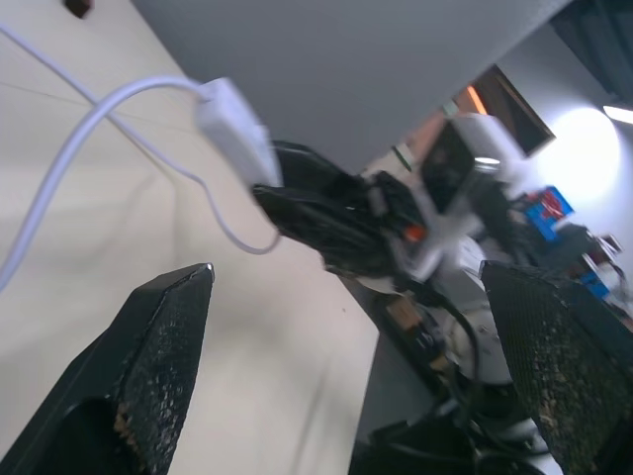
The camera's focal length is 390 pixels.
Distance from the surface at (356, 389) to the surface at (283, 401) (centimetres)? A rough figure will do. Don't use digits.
Fifteen centimetres.
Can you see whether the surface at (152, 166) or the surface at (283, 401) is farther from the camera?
The surface at (152, 166).
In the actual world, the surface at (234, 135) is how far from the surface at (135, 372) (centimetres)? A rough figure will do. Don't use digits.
Eleven centimetres.
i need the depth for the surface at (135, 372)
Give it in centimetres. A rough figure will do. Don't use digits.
Six centimetres.
